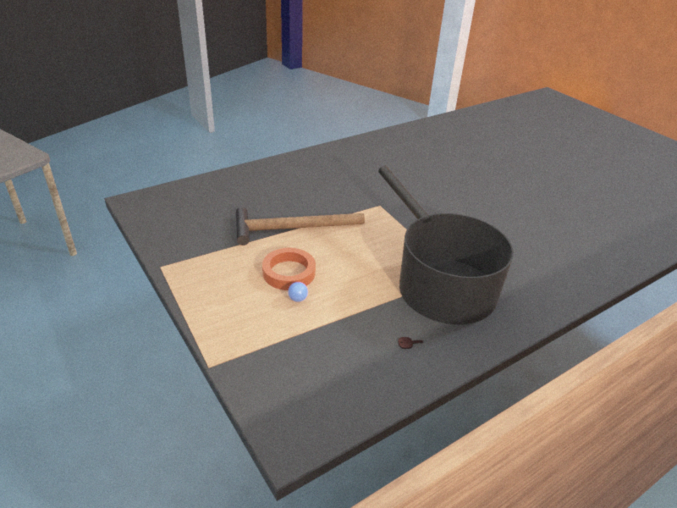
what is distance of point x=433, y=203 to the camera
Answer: Around 1336 mm
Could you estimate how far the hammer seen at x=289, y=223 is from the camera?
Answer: Around 1203 mm
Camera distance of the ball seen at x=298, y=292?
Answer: Around 1008 mm
